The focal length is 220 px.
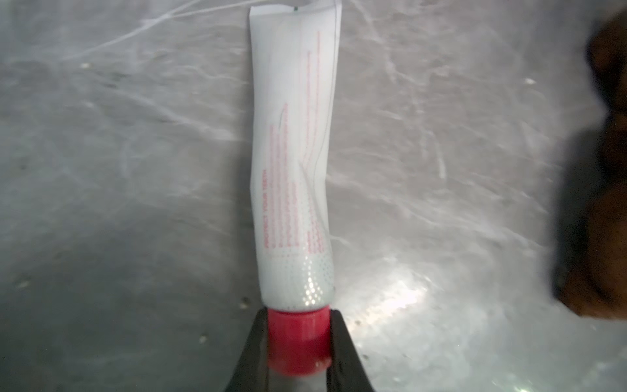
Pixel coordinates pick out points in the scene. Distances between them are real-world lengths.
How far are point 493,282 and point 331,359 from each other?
10.4 centimetres

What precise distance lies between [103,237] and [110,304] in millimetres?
27

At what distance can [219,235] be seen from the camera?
103mm

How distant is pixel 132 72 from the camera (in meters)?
0.109

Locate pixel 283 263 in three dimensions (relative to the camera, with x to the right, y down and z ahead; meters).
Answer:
(-0.008, 0.023, 0.081)

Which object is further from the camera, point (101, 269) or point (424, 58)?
point (424, 58)

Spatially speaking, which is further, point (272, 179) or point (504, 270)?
point (504, 270)

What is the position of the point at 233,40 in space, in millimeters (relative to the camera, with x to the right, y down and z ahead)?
(-39, -80, 119)

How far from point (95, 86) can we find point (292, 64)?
0.096m

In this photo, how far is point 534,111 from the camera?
0.140m

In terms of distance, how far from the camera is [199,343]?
0.313 ft

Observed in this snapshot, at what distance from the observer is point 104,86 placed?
106mm

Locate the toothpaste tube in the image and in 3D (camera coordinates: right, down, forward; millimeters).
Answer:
(291, 153), at (-6, -18, 94)

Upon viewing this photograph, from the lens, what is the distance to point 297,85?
104mm

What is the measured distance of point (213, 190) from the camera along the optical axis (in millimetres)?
106

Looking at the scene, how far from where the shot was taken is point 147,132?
0.347ft

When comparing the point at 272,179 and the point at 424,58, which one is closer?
the point at 272,179

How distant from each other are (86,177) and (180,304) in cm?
6.9
